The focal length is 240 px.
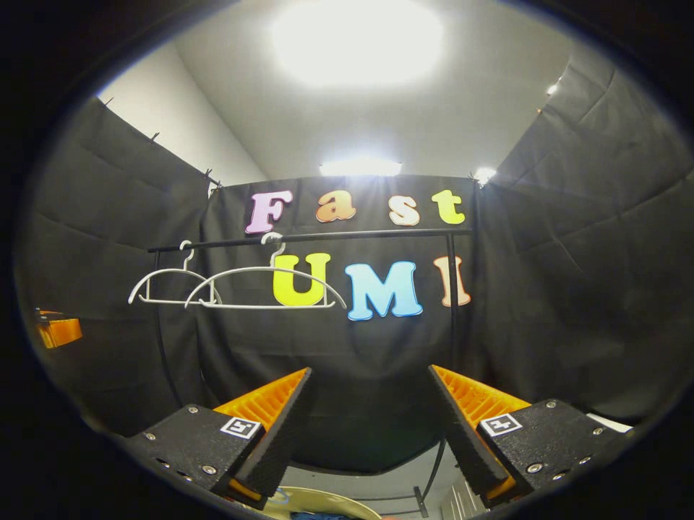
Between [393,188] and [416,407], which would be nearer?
[416,407]

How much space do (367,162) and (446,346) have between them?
2982 millimetres

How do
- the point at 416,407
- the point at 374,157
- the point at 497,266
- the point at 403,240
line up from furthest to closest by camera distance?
1. the point at 374,157
2. the point at 403,240
3. the point at 497,266
4. the point at 416,407

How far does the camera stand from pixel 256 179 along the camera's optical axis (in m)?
2.956

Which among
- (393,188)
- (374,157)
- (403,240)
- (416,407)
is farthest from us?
(374,157)

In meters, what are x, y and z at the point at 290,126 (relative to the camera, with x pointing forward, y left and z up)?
(2.239, 0.710, 1.776)

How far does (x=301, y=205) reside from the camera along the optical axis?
1412 millimetres

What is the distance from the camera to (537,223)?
679 millimetres

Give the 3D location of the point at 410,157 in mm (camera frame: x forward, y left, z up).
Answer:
(2889, -858, 1650)

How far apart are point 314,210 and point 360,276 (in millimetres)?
567

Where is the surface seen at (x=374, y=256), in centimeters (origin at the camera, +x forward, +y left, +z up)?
(121.7, -14.3, 2.4)

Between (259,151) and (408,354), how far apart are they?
3.157 meters

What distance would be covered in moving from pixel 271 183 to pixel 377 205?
0.766 metres

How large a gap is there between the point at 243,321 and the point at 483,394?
121.4 centimetres

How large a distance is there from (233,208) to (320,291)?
0.895 metres

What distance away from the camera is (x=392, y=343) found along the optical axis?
0.999 metres

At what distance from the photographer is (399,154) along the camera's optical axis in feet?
9.324

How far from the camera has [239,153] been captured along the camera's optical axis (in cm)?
239.5

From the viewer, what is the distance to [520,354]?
0.686m

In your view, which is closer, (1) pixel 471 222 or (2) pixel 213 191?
(1) pixel 471 222

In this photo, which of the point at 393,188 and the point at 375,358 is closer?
the point at 375,358

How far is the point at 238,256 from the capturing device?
4.195 ft

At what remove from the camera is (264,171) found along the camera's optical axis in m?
3.226
